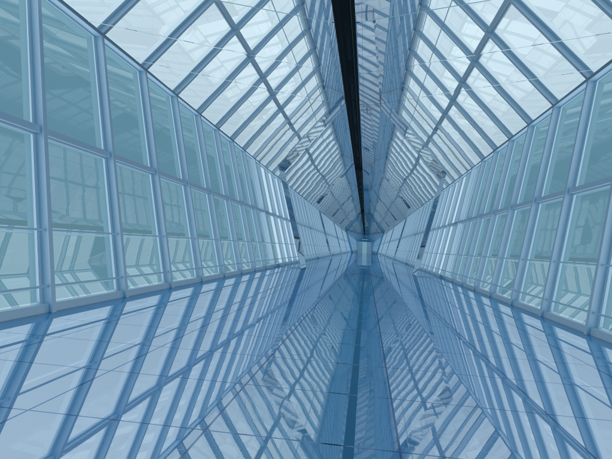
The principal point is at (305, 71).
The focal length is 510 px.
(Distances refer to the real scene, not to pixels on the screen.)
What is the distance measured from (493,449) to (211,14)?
5.70m

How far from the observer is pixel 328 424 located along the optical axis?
2861 mm

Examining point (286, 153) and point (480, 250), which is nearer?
point (286, 153)

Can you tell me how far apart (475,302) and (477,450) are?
9142mm

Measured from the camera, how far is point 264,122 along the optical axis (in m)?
13.7

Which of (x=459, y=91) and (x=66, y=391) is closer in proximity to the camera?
(x=66, y=391)

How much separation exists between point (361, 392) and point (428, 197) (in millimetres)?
31458

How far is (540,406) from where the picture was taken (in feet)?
11.4

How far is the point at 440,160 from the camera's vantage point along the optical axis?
1821cm

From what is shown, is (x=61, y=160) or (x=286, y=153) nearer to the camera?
(x=286, y=153)

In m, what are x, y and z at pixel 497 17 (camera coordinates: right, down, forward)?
(2.51, -0.72, 6.62)

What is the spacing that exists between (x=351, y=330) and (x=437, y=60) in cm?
405

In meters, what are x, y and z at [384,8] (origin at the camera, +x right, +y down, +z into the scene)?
(0.92, -0.75, 5.91)

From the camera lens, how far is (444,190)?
21.8 meters

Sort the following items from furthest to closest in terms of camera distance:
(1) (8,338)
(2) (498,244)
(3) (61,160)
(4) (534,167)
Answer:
(3) (61,160) → (4) (534,167) → (2) (498,244) → (1) (8,338)

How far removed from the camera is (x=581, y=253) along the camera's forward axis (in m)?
24.7

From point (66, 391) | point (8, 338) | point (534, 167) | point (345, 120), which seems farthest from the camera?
point (534, 167)

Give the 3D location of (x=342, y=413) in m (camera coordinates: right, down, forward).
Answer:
(0.22, 2.07, 3.07)

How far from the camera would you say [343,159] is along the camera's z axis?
54.0ft

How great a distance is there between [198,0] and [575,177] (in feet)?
25.6

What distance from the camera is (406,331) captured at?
20.7 ft

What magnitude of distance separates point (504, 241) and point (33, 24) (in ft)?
39.1

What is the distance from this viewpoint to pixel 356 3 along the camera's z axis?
5718mm
